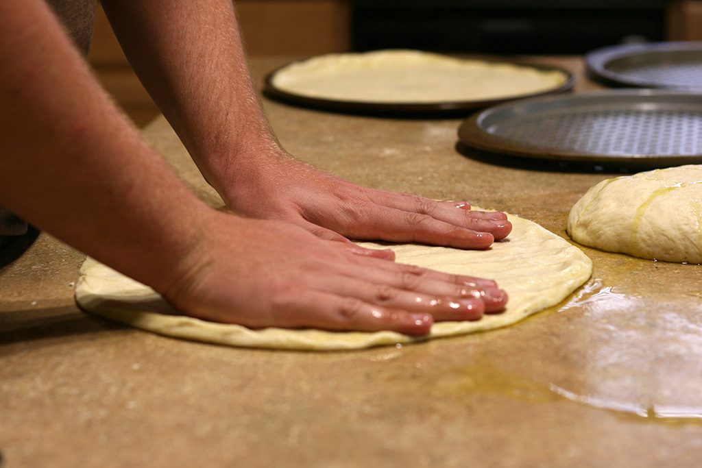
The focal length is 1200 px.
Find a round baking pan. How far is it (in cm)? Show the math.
Position in the image: (410, 106)
Opposite edges: (263, 93), (571, 89)
Size in the image = √((571 - 263)² + (93 - 89)²) = 308 px
Physical size ≈ 29.7 cm
Distance = focal length × physical size / size in the image = 1200 × 29.7 / 308 = 115.7 cm
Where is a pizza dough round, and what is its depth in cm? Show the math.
Position in the image: (507, 264)
Opposite edges: (86, 310), (591, 268)
Size in the image = √((591 - 86)² + (310 - 268)²) = 507 px
Physical size ≈ 31.1 cm
Distance = focal length × physical size / size in the image = 1200 × 31.1 / 507 = 73.6 cm
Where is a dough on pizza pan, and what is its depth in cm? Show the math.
Position in the image: (410, 77)
Opposite edges: (273, 77), (564, 79)
Size in the image = √((564 - 273)² + (79 - 77)²) = 291 px
Physical size ≈ 32.1 cm
Distance = focal length × physical size / size in the image = 1200 × 32.1 / 291 = 132.4 cm
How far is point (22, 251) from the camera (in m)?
0.829
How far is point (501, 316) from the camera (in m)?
0.701
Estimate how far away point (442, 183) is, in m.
0.947
